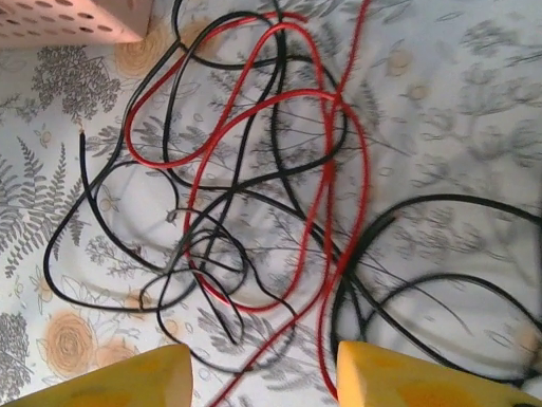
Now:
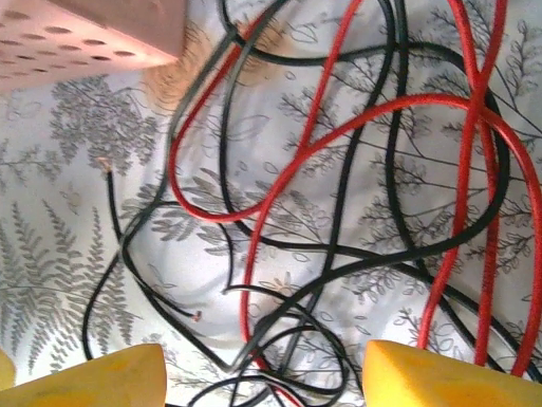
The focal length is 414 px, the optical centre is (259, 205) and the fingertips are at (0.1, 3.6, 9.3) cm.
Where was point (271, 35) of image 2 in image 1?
[205, 48]
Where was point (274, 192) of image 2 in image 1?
[200, 151]
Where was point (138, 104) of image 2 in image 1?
[108, 69]
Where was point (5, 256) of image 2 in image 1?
out of view
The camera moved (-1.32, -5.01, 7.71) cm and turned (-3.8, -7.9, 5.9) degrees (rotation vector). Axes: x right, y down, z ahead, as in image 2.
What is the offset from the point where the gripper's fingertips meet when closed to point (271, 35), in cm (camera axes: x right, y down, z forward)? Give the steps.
Same point in image 1: (205, 48)
Lens distortion: small
Corrected for the turn = (205, 48) rotated by (3.8, 7.9, -5.9) degrees = (244, 21)
Parallax in x = 244 - 271 = -27 px
Pixels from centre = 244 - 259 = -15 px
Depth = (focal length · move right - pixels from centre · move ahead) / parallax = (414 · (-1.32) - (-15) · 7.71) / (-27) = (-546.48 - (-115.65)) / (-27) = -430.83 / (-27) = 16.0 cm
Right of the camera = (x - centre x) · depth / focal length = (271 - 259) · 16.0 / 414 = 0.5 cm
Down from the camera = (y - centre y) · depth / focal length = (35 - 205) · 16.0 / 414 = -6.6 cm
Offset = (right, down, depth) - fingertips = (0.5, -6.6, 16.0) - (0.1, 3.6, 9.3) = (0.4, -10.2, 6.7) cm
Between the fingers? no
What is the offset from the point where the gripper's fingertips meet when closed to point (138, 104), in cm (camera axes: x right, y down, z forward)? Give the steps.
Same point in image 1: (108, 69)
Lens distortion: small
Corrected for the turn = (108, 69) rotated by (3.8, 7.9, -5.9) degrees = (153, 58)
Parallax in y = 58 - 104 = -46 px
Pixels from centre = 58 - 205 = -147 px
Depth = (focal length · move down - pixels from centre · move ahead) / parallax = (414 · (-5.01) - (-147) · 7.71) / (-46) = (-2074.14 - (-1133.37)) / (-46) = -940.77 / (-46) = 20.5 cm
Right of the camera = (x - centre x) · depth / focal length = (138 - 259) · 20.5 / 414 = -6.0 cm
Down from the camera = (y - centre y) · depth / focal length = (104 - 205) · 20.5 / 414 = -5.0 cm
Offset = (right, down, depth) - fingertips = (-6.0, -5.0, 20.5) - (0.1, 3.6, 9.3) = (-6.1, -8.6, 11.2) cm
Between the fingers? no
